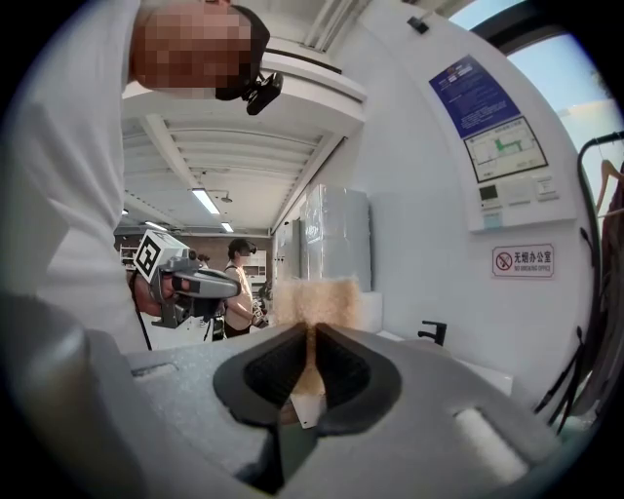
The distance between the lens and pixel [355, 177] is 117 cm.
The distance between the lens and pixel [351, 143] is 120 cm.
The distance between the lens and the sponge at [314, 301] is 11 cm.
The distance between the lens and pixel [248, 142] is 153 cm.
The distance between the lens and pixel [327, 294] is 12 cm.
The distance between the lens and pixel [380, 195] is 91 cm.
